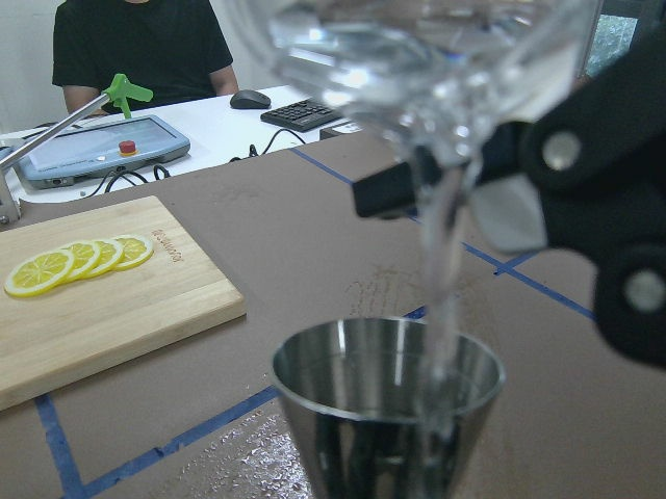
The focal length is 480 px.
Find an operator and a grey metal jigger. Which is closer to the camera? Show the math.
Operator: at (147, 43), depth ~ 140.6 cm
Grey metal jigger: at (385, 399), depth ~ 20.8 cm
Compare the depths: 20.8 < 140.6
Closer: grey metal jigger
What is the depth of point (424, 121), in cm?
9.1
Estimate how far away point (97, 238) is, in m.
0.481
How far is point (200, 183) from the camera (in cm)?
63.4
